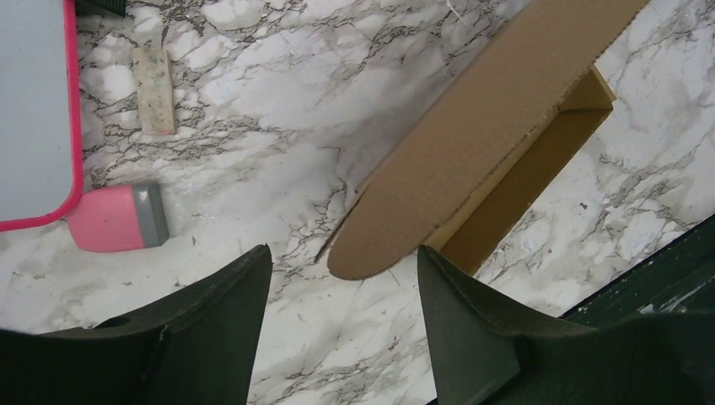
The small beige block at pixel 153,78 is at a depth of 23.2 cm.
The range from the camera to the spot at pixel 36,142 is 20.2 cm.
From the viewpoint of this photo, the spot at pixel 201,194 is 26.3 cm away.
